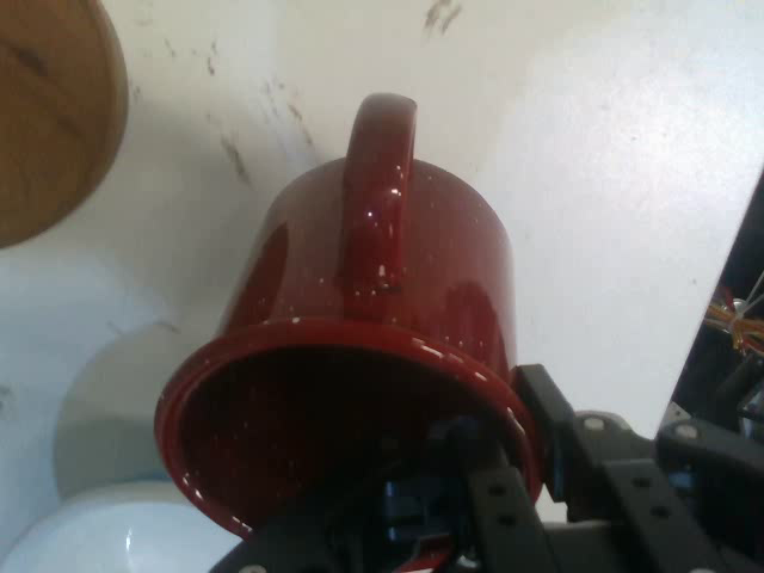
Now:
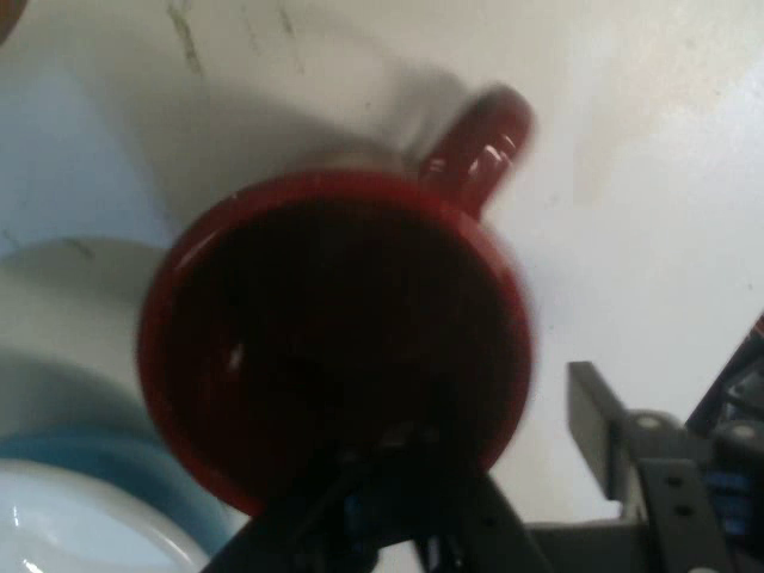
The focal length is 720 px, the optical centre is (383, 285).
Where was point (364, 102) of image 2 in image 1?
hidden
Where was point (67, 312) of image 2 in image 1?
[160, 380]
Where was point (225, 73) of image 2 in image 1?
[265, 179]
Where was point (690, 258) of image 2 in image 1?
[641, 266]
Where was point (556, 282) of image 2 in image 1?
[540, 300]
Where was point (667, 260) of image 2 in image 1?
[624, 271]
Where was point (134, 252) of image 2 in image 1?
[209, 324]
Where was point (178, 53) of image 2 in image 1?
[230, 169]
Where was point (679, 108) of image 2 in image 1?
[607, 154]
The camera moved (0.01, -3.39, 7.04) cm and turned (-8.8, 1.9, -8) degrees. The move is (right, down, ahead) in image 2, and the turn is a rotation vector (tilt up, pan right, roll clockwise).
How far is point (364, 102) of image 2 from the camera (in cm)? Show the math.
Same point in image 1: hidden, so can't triangulate
Depth ≈ 25.1 cm
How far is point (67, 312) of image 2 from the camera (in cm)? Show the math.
Same point in image 1: (160, 380)
Lens distortion: small
With the camera's turn undone = (160, 380) rotated by (8.8, -1.9, 8) degrees = (131, 236)
Disparity in y = 236 - 312 = -76 px
Pixels from centre = 236 - 285 = -49 px
Depth = (focal length · move down - pixels from centre · move ahead) / disparity = (720 · (-3.39) - (-49) · 7.04) / (-76) = (-2440.8 - (-344.96)) / (-76) = -2095.84 / (-76) = 27.6 cm
